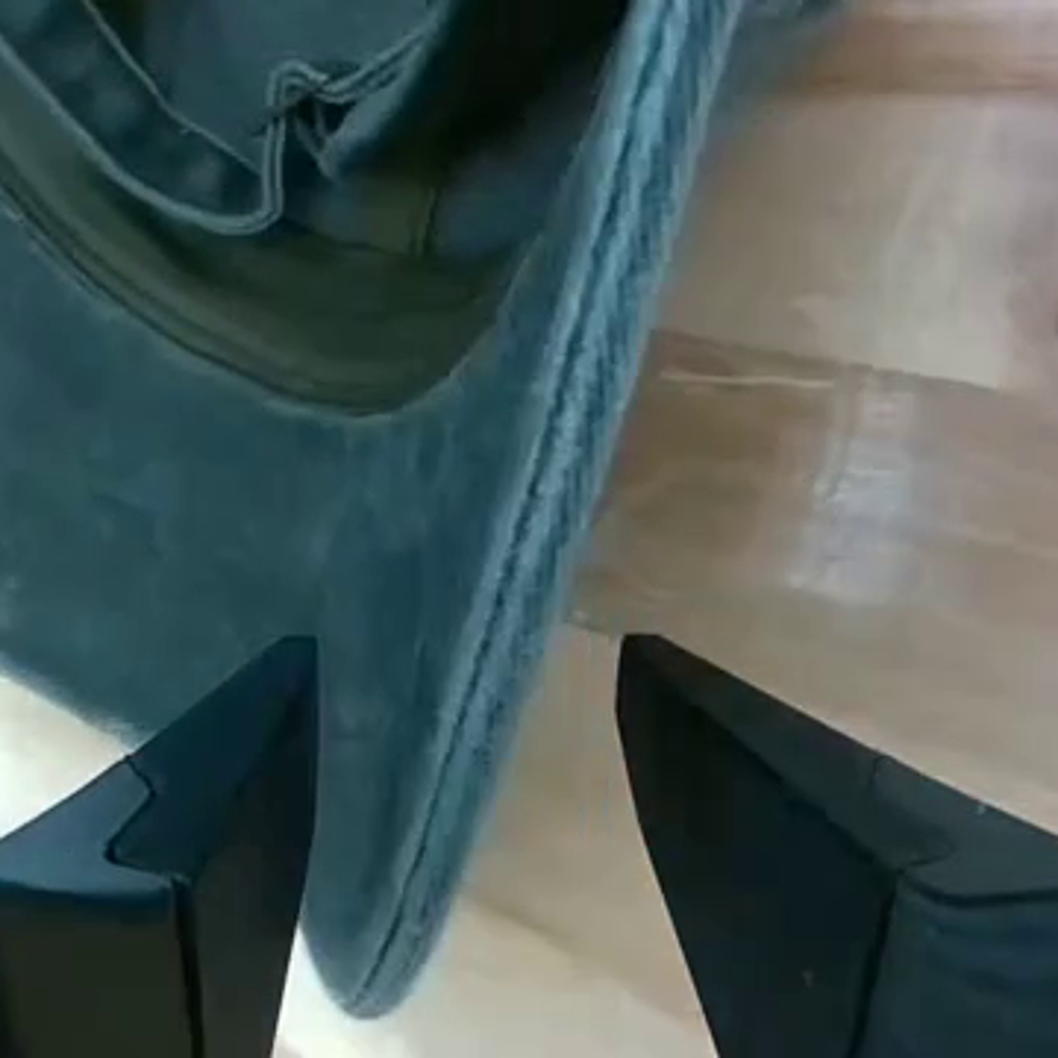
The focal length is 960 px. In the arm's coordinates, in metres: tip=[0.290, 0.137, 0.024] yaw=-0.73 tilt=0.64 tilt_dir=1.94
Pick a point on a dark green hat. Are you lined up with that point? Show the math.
Dark green hat: at (198, 383)
Spot straight below the gripper: (494, 690)
Gap right in the picture ~ -0.070 m
Gap up in the picture ~ 0.039 m
Picture right, in the arm's axes = (cos(yaw), sin(yaw)) = (cos(-0.73), sin(-0.73)) = (0.745, -0.667)
Picture up, in the arm's axes = (-sin(yaw), cos(yaw)) = (0.667, 0.745)
Move = gap right * picture right + gap up * picture up = -0.070 * (0.745, -0.667) + 0.039 * (0.667, 0.745) = (-0.026, 0.076) m
Goal = tip + move = (0.290, 0.137) + (-0.026, 0.076) = (0.264, 0.213) m
Length of the move = sqrt((-0.026)**2 + 0.076**2) = 0.080 m
Lined up (within 0.02 m)? 0.080 >= 0.02, so no
